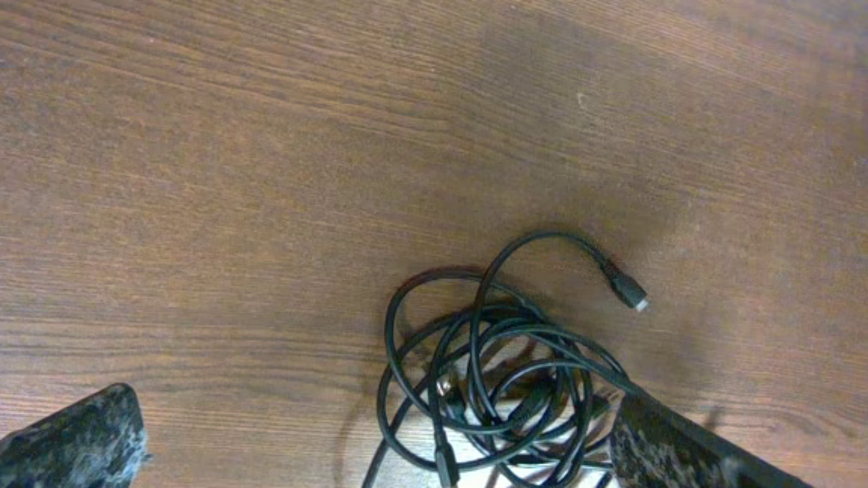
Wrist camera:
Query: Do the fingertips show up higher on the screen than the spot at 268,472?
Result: Yes.
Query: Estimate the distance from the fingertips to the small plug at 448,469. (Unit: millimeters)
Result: Approx. 212 mm.
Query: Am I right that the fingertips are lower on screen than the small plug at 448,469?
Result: No.
